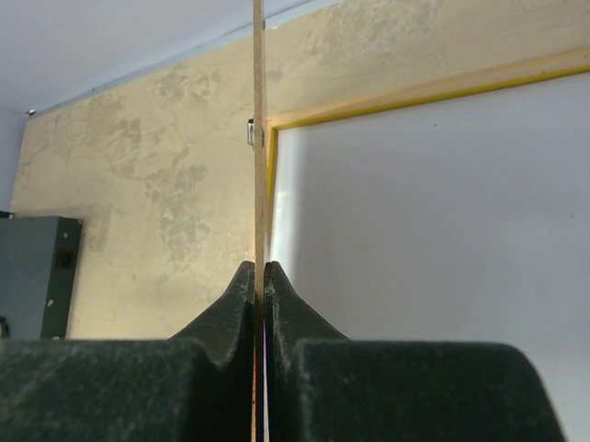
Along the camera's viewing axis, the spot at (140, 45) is 0.617 meters out.
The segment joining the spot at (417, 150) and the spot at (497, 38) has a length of 0.116 meters.
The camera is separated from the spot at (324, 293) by 0.407 meters.
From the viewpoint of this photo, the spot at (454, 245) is 0.353 meters away.
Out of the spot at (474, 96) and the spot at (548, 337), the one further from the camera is the spot at (474, 96).
